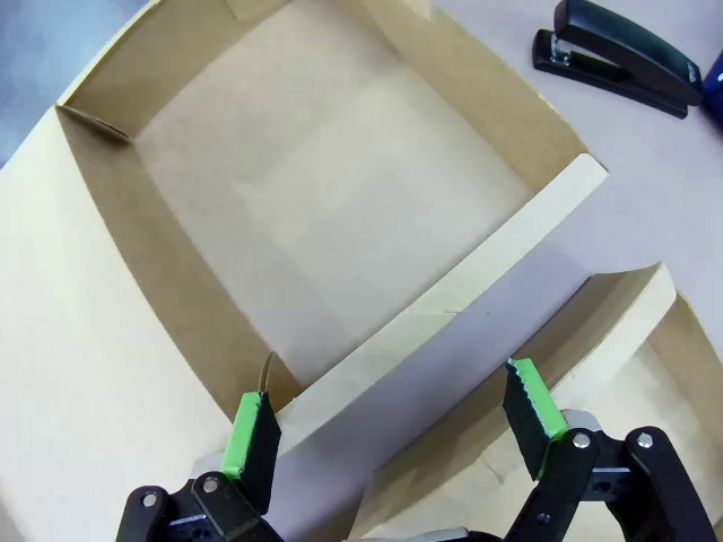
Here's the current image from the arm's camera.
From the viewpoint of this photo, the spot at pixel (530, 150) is 200 mm away.
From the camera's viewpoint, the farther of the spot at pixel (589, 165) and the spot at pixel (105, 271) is the spot at pixel (105, 271).
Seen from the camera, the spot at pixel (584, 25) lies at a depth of 181 mm.
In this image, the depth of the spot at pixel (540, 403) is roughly 107 mm.
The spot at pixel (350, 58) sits 250 mm from the camera.
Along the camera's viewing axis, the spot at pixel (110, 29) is 285 mm out.
